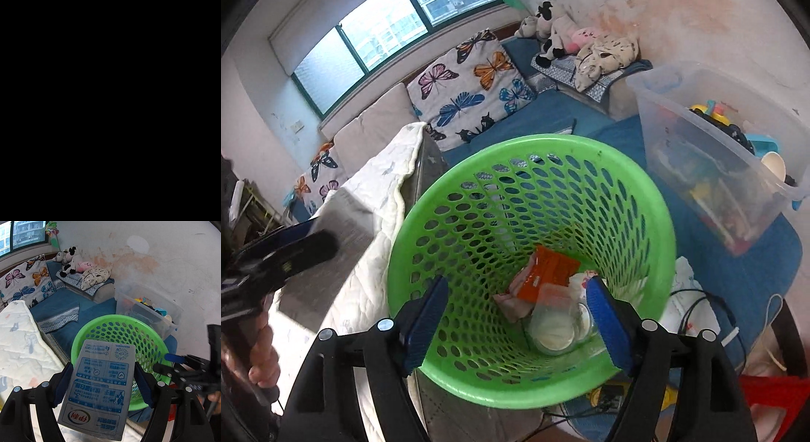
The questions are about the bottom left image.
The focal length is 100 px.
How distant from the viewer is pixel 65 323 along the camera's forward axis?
66.5cm

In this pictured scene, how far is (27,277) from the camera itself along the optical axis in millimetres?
641

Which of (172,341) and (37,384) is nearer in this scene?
(37,384)

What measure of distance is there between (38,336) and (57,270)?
112.4 centimetres

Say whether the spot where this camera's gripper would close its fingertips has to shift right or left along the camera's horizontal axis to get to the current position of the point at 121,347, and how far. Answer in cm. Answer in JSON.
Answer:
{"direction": "right", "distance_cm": 2.3}

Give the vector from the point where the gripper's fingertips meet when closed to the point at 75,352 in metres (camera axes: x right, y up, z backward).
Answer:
(-0.063, -0.003, -0.083)

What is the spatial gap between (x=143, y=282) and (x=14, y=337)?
876mm

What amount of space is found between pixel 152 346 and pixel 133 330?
0.280 ft

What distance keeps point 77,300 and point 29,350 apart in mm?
799

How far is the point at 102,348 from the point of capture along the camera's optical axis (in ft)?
0.384

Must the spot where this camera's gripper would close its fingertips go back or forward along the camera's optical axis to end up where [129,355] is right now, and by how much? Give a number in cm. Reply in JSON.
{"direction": "back", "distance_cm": 1.8}

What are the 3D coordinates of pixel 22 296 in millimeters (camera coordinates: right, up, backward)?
(-794, 339, -661)

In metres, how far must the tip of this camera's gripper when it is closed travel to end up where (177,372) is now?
0.117

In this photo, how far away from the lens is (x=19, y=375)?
5.87 inches

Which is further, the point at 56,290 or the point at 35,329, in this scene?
the point at 56,290

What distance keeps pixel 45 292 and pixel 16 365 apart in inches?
37.63

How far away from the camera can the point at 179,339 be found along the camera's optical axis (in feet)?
2.553

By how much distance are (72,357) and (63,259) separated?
121.2 cm

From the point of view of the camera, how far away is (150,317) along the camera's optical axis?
1.810ft

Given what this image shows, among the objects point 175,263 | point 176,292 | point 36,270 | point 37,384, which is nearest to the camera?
point 37,384

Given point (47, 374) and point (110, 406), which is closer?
point (110, 406)

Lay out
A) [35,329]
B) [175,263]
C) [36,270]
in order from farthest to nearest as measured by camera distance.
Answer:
1. [36,270]
2. [175,263]
3. [35,329]

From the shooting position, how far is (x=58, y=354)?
0.221 m

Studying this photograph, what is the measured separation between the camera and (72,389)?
0.084 meters

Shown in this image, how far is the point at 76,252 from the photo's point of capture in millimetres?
827

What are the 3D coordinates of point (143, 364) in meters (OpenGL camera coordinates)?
(0.123, -0.121, -0.363)

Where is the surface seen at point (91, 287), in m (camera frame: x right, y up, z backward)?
(-0.149, 0.370, -0.814)
